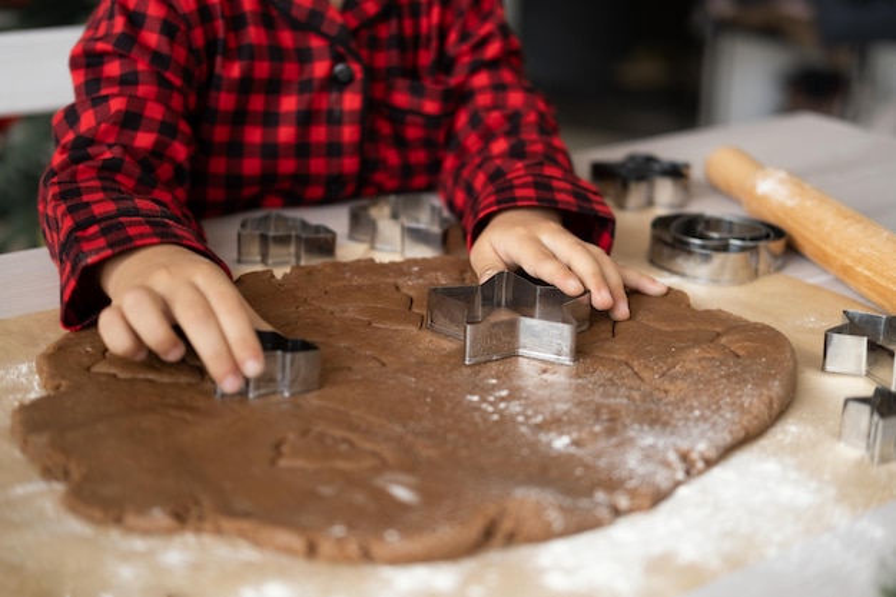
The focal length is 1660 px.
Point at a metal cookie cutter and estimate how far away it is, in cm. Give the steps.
Location: (510, 318)
Edges: (427, 312), (590, 324)
Size in pixels = √((590 - 427)² + (324 - 312)²) = 163 px
Physical size ≈ 7.9 cm
Distance = focal length × physical size / size in pixels = 1660 × 7.9 / 163 = 80.5 cm
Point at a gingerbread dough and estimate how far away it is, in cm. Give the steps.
Location: (408, 424)
Edges: (25, 447), (792, 395)
Size in pixels = √((792 - 25)² + (447 - 395)²) = 769 px
Physical size ≈ 33.0 cm
Distance = focal length × physical size / size in pixels = 1660 × 33.0 / 769 = 71.2 cm
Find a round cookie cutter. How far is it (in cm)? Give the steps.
Location: (717, 246)
Edges: (650, 242), (783, 251)
Size in pixels = √((783 - 650)² + (251 - 242)²) = 133 px
Physical size ≈ 7.3 cm
Distance = focal length × physical size / size in pixels = 1660 × 7.3 / 133 = 91.1 cm
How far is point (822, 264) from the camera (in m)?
0.921
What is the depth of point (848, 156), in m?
1.157
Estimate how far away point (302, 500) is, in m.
0.666
